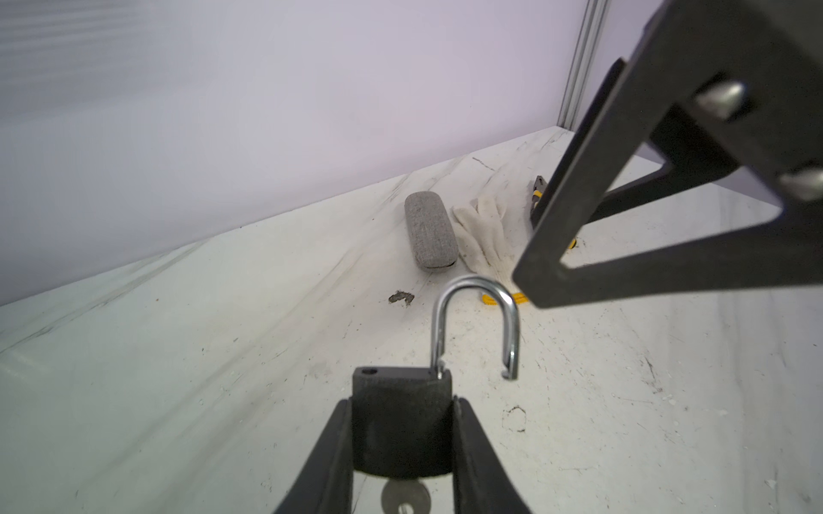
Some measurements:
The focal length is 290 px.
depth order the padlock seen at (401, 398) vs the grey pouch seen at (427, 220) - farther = grey pouch
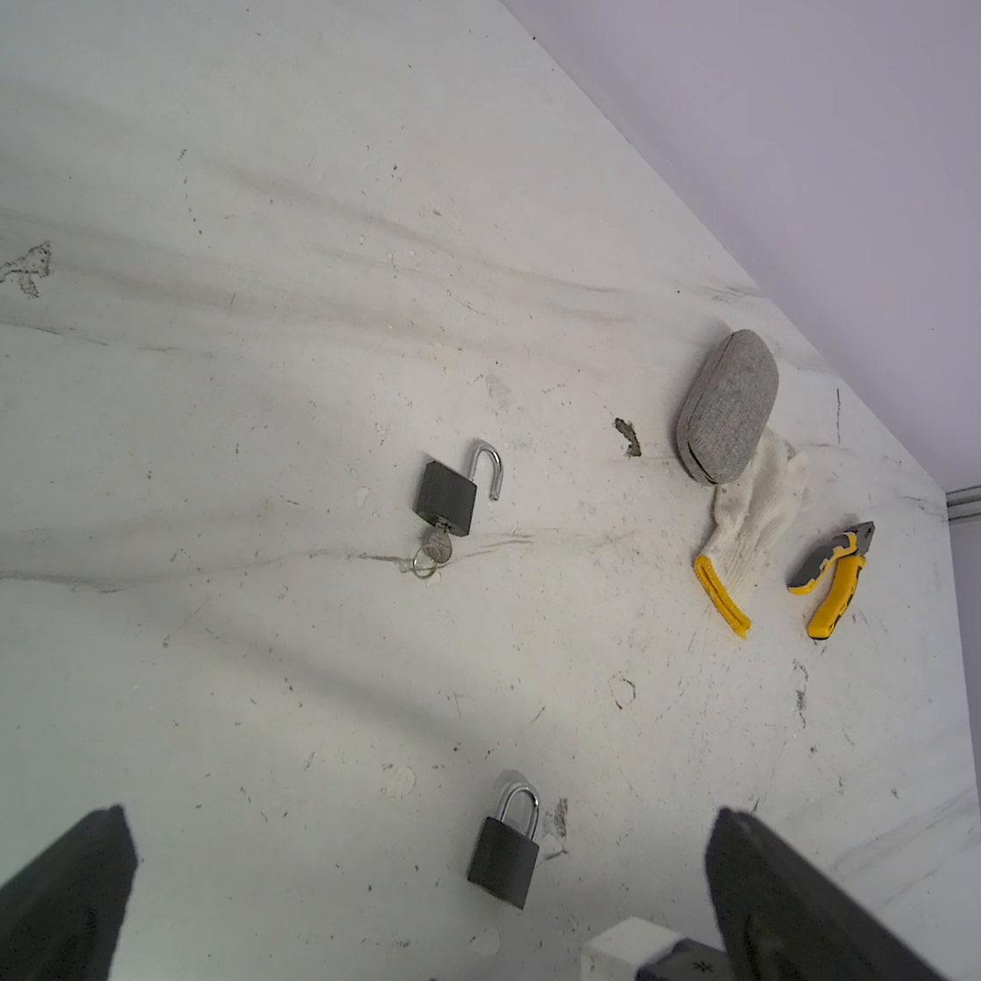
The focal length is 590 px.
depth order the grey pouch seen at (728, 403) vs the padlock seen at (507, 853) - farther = grey pouch
